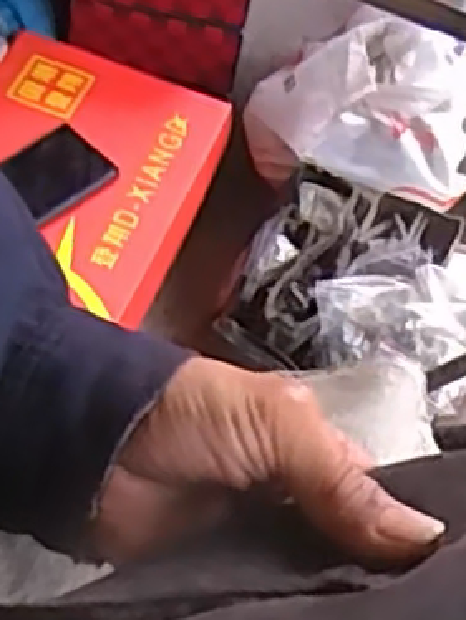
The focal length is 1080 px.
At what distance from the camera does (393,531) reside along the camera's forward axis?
31.5 cm

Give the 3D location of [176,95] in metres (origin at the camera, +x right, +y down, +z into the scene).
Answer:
(-0.048, -0.180, 0.914)

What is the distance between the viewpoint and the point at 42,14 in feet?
3.098

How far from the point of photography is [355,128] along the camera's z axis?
901 millimetres

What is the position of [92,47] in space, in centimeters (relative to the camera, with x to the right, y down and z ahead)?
(-12.4, -23.0, 94.8)

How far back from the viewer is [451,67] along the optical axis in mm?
933

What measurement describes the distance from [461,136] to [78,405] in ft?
2.211

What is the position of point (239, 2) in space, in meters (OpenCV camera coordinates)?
(0.005, -0.256, 0.913)

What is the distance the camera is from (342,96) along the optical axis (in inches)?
34.07

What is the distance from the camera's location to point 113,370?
32.7 centimetres

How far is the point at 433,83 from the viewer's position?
924 millimetres

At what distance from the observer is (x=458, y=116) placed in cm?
91.7

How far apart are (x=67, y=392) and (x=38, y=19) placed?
68.8cm

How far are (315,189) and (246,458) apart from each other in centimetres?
62.4

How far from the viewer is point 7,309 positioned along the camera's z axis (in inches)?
13.34

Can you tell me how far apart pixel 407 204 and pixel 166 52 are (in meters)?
0.248
